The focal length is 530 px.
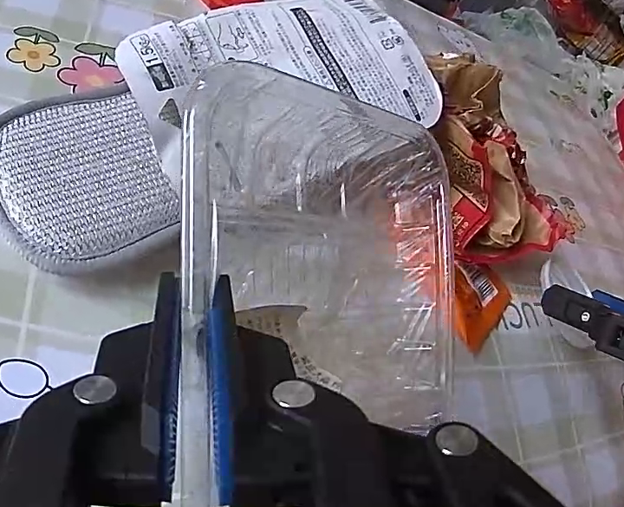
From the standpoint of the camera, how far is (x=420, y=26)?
0.563m

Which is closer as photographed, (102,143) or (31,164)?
(31,164)

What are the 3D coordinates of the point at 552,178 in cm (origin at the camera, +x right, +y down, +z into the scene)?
(25.1, -6.5, 50.8)

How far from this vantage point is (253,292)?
0.500 feet

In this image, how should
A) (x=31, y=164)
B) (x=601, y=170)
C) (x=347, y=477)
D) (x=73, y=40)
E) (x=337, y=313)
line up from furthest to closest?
(x=601, y=170) → (x=73, y=40) → (x=31, y=164) → (x=337, y=313) → (x=347, y=477)

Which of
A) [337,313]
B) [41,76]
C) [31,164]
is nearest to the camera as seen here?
[337,313]

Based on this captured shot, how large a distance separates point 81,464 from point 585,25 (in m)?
1.860

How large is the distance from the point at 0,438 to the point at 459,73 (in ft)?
1.179

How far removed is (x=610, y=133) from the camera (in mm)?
1228

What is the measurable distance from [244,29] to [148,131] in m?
0.085

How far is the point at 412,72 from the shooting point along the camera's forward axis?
29.1 cm

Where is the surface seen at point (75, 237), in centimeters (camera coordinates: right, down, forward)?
(-9.2, -0.4, 19.6)

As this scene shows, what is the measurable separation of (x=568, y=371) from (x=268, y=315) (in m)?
0.284

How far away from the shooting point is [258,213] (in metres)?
0.149

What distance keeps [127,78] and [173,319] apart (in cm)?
17.1

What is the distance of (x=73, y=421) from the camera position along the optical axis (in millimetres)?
71

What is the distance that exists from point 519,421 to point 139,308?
227 mm

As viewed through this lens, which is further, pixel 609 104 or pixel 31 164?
pixel 609 104

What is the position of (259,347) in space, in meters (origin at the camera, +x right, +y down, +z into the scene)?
(-0.010, 0.018, 0.103)

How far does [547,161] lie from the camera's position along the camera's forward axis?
526 millimetres

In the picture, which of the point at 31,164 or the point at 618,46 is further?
the point at 618,46

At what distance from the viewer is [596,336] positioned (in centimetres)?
25.7

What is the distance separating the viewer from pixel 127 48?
0.783 ft
